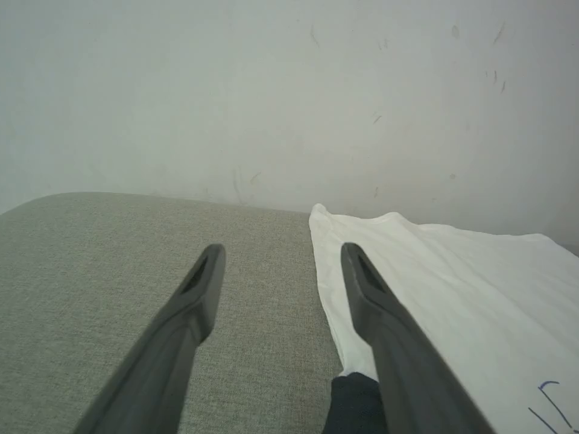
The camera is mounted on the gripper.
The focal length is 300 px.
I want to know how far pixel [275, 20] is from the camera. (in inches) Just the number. 16.5
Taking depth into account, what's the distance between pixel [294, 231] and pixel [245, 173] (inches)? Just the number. 8.9
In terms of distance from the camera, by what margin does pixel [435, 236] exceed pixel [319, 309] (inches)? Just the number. 5.1
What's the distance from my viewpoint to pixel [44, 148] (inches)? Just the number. 21.8
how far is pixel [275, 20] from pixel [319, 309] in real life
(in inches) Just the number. 15.8
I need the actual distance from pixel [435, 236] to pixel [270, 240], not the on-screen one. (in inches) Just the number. 8.2
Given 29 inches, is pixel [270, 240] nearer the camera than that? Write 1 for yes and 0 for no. 1
